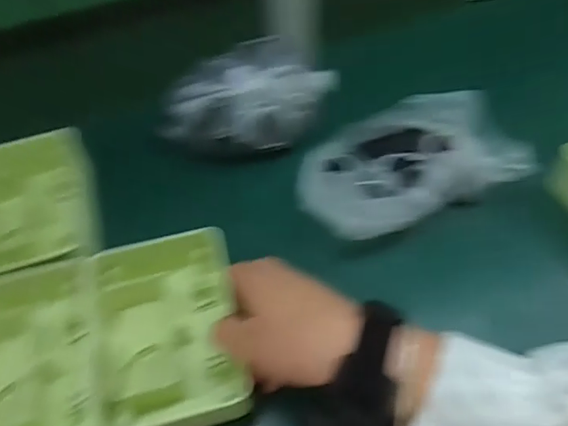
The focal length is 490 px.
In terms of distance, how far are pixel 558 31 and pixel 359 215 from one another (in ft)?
1.432

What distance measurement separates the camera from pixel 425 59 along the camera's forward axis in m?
0.718

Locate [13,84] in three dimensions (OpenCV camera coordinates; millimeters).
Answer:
(-302, -144, 550)

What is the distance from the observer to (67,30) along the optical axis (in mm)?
548

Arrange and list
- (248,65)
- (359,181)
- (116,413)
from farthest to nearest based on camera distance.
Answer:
(248,65)
(359,181)
(116,413)

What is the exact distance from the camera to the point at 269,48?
51.1 centimetres

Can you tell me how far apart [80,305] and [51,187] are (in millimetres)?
139

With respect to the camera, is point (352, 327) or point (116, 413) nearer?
point (352, 327)

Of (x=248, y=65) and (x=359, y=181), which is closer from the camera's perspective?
(x=359, y=181)

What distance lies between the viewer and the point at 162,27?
623 millimetres

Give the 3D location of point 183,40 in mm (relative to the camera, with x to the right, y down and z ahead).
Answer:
(-133, -228, 654)

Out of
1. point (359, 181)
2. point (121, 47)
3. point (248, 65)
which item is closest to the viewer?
point (359, 181)

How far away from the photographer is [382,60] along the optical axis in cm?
73.6

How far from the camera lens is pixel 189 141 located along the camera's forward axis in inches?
18.81

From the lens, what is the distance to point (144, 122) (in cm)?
61.1

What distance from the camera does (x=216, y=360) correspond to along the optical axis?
383 millimetres

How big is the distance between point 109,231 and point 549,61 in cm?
58.9

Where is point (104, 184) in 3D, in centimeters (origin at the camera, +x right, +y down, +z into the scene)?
(-20.4, -3.2, 56.0)

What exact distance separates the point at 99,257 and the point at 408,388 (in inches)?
10.04

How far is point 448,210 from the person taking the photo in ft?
1.415

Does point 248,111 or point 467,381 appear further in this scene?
point 248,111

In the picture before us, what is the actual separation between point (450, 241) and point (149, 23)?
44.0 cm

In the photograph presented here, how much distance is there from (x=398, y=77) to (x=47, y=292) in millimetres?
558
